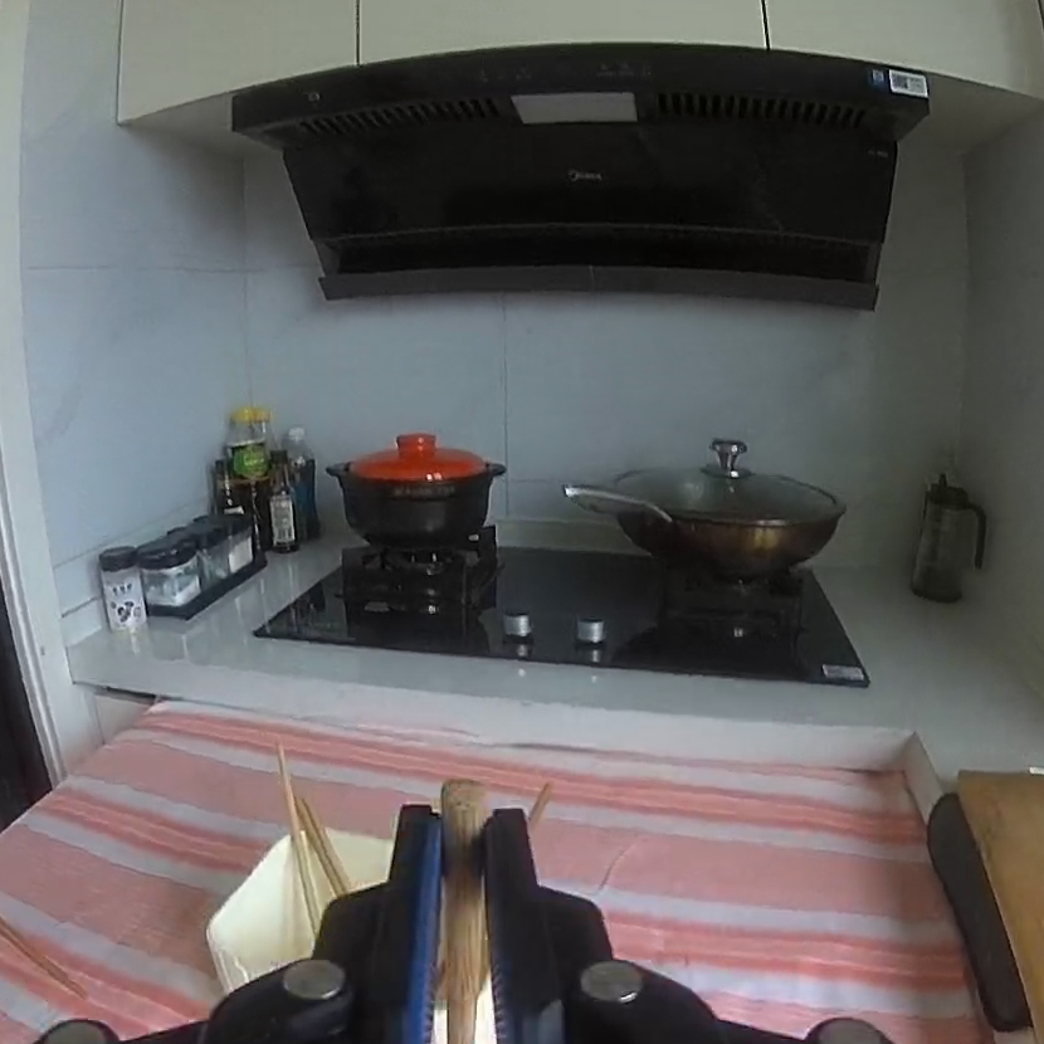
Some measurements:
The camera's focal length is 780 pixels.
To turn away from the cream utensil holder located at (269, 922), should the wrist camera pan left or right?
=> Right.
If I flick the wok sideways toward whichever left-or-right border of the image is farthest, does it go right or left?
=> Left.
